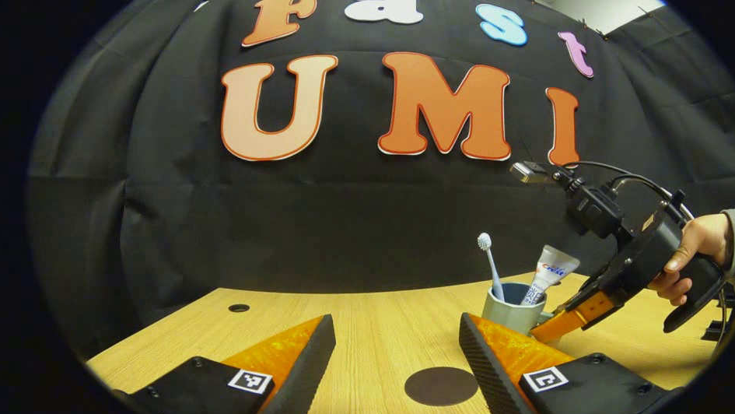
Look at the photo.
<question>Estimate, in the real 3D scene, the distance from the surface at x=274, y=349 to the surface at x=292, y=370. Give it in m.</question>
<answer>0.022</answer>
<question>Say how far the surface at x=222, y=278 is from the surface at x=242, y=288. Give it in m.</question>
<answer>0.072</answer>
<question>Is the surface at x=292, y=370 further back in the scene than the surface at x=568, y=78?</question>
<answer>nope</answer>
<question>what is distance of the surface at x=322, y=174 to the camera
Give it in m.</question>
<answer>0.610</answer>
<question>Which of these is closer to the viewer: the surface at x=242, y=288 or the surface at x=274, y=349?</question>
<answer>surface at x=274, y=349</answer>
<question>What's the z-distance of the surface at x=534, y=250 from the camera (m)?</question>
<answer>0.698</answer>
